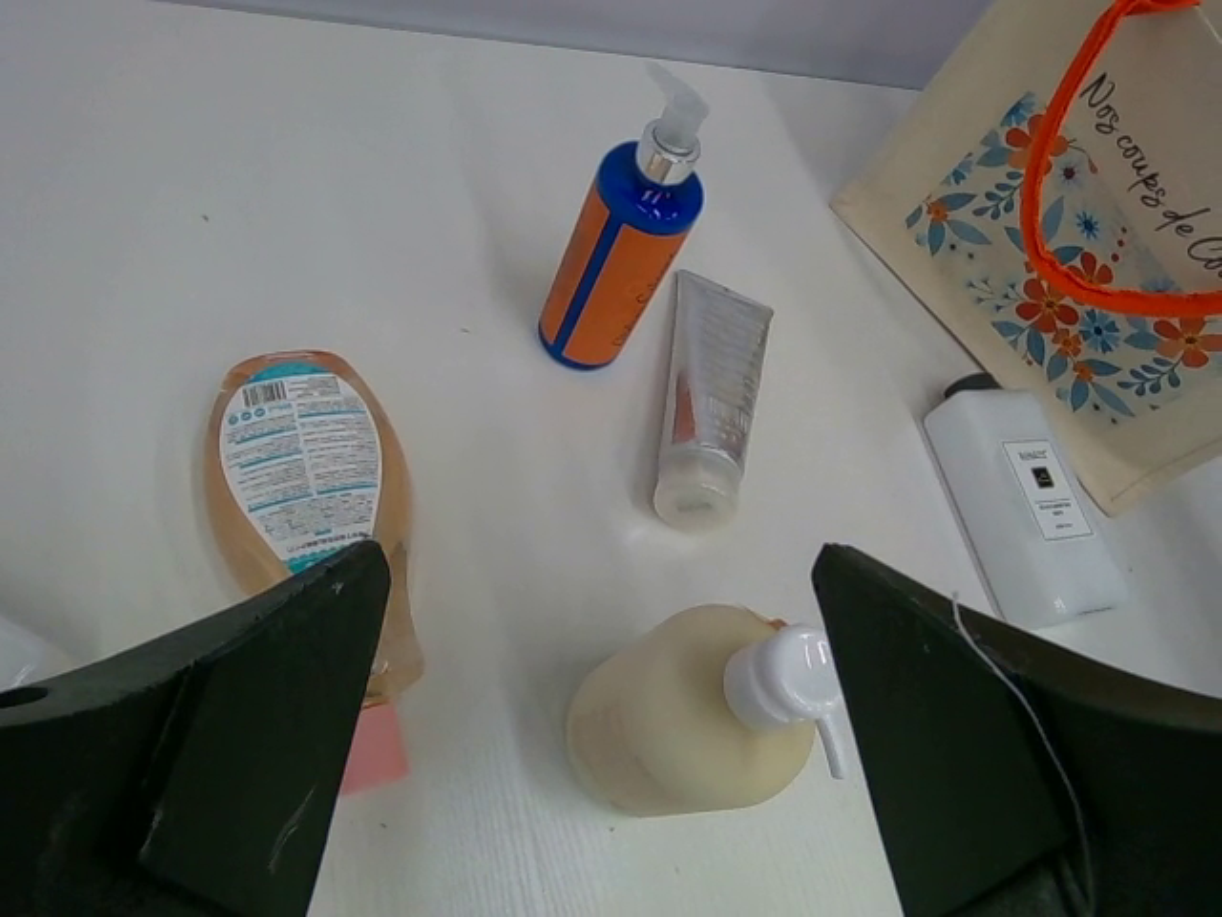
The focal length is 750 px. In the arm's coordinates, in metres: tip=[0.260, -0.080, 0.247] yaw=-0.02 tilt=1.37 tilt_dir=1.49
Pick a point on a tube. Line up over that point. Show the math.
Tube: at (718, 342)
Spot straight below the gripper: (445, 735)
Gap right in the image ≈ 0.145 m
Gap up in the image ≈ 0.250 m
Image right, in the arm's axes = (cos(yaw), sin(yaw)) = (cos(-0.02), sin(-0.02)) = (1.000, -0.020)
Image up, in the arm's axes = (-sin(yaw), cos(yaw)) = (0.020, 1.000)
Move = gap right × image right + gap up × image up = 0.145 × (1.000, -0.020) + 0.250 × (0.020, 1.000) = (0.150, 0.247) m
Goal = tip + move = (0.260, -0.080) + (0.150, 0.247) = (0.410, 0.167) m
Length of the move = √(0.150² + 0.247²) = 0.289 m
Lined up before the move (within 0.02 m)? 0.289 ≥ 0.02, so no
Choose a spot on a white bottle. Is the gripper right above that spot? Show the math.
White bottle: at (1028, 520)
Spot straight below the gripper: (445, 735)
Gap right in the image ≈ 0.349 m
Gap up in the image ≈ 0.145 m
Image right, in the arm's axes = (cos(yaw), sin(yaw)) = (cos(-0.02), sin(-0.02)) = (1.000, -0.020)
Image up, in the arm's axes = (-sin(yaw), cos(yaw)) = (0.020, 1.000)
Move = gap right × image right + gap up × image up = 0.349 × (1.000, -0.020) + 0.145 × (0.020, 1.000) = (0.352, 0.138) m
Goal = tip + move = (0.260, -0.080) + (0.352, 0.138) = (0.612, 0.058) m
Length of the move = √(0.352² + 0.138²) = 0.378 m
Lined up (within 0.02 m)? 0.378 ≥ 0.02, so no
